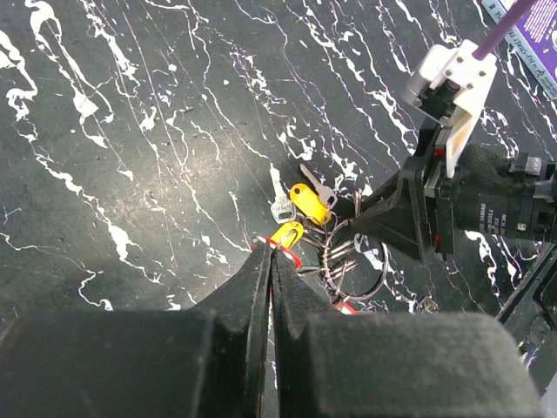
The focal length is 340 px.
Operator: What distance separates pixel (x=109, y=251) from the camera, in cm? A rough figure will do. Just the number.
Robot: 26
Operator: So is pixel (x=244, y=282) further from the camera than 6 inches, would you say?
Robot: no
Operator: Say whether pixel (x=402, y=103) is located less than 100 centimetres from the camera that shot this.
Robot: yes
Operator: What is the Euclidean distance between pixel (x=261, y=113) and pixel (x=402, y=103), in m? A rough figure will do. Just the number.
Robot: 0.19
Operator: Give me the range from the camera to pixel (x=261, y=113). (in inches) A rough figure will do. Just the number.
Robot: 13
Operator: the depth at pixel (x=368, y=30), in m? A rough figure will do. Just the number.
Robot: 0.40
